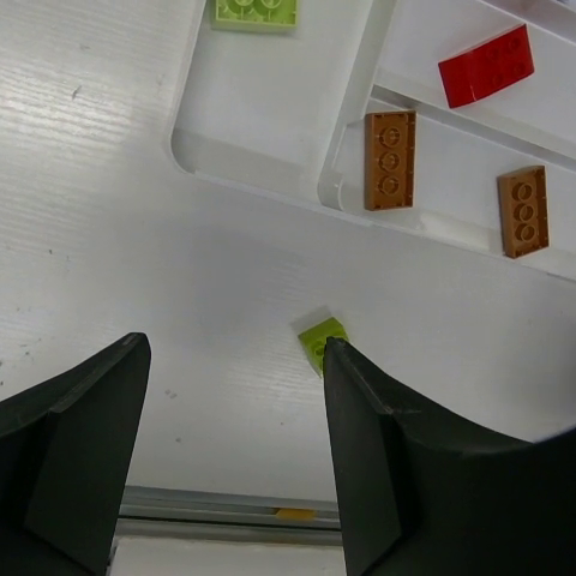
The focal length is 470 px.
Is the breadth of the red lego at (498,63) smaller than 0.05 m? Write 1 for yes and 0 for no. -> 1
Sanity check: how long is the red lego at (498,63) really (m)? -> 0.060 m.
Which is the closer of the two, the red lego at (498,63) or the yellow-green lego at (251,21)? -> The yellow-green lego.
